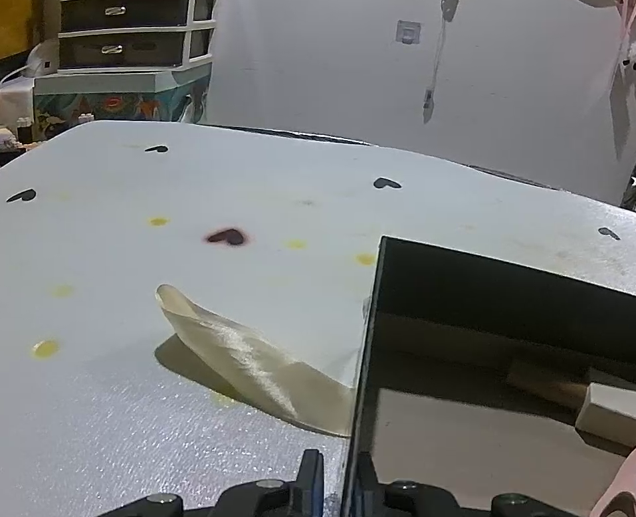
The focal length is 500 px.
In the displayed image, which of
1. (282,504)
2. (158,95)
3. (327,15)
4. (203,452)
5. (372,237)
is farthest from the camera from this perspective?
(327,15)

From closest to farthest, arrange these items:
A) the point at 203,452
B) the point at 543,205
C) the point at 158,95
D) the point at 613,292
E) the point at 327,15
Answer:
the point at 203,452
the point at 613,292
the point at 543,205
the point at 158,95
the point at 327,15

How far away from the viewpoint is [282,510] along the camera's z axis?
8.9 centimetres

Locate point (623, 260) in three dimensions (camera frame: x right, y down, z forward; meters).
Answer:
(0.307, -0.009, 0.435)

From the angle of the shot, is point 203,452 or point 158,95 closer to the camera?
point 203,452

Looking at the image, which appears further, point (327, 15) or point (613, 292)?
point (327, 15)

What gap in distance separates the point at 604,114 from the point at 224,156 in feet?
3.381

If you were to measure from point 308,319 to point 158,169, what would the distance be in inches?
10.71

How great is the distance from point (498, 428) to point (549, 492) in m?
0.043

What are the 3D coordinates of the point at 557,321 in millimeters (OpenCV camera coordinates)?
(127, 30, 240)

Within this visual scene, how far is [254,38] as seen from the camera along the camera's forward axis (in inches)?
45.82

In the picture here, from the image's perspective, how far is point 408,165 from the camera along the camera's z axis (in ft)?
1.833

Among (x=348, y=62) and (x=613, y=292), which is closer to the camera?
(x=613, y=292)

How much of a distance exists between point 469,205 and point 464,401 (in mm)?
286

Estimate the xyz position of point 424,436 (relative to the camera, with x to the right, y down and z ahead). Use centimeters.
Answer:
(5.0, 8.2, 21.6)

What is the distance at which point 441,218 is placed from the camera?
1.450 feet

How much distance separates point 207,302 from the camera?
0.961 ft

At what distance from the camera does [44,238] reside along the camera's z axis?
0.344 metres

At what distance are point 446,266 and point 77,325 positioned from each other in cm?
20.4

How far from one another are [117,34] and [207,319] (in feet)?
3.233

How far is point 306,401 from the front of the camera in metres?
0.221

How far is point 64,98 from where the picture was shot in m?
0.964

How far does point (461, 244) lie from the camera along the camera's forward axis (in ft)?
1.314
